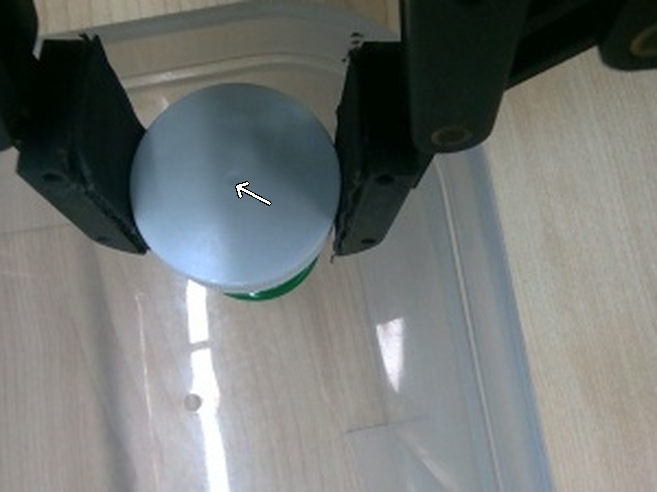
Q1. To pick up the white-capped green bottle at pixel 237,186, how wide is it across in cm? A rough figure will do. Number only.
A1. 4

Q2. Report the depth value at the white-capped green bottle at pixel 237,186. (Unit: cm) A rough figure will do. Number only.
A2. 8

